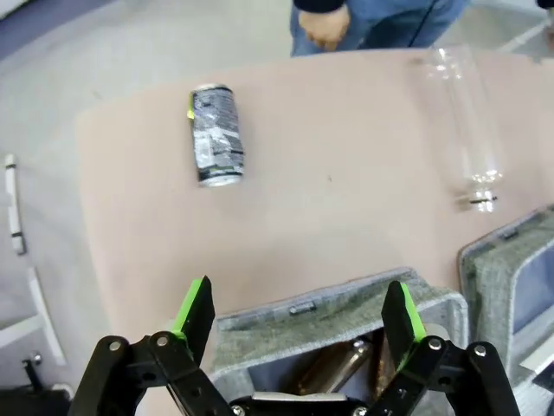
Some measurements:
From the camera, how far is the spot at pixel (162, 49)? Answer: 120.1 cm
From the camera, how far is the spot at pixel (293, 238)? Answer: 38.3 cm
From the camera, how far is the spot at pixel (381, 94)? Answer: 39.9 cm
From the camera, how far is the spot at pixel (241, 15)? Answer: 123.6 cm
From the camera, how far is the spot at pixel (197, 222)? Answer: 37.5 cm
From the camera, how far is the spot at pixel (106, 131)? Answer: 37.1 cm
